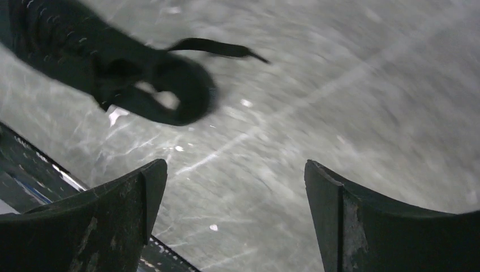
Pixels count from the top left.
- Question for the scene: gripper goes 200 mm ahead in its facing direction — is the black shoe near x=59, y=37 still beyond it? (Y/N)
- N
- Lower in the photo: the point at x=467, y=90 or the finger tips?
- The finger tips
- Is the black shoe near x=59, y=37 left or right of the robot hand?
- Left
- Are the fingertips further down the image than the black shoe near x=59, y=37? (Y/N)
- Y
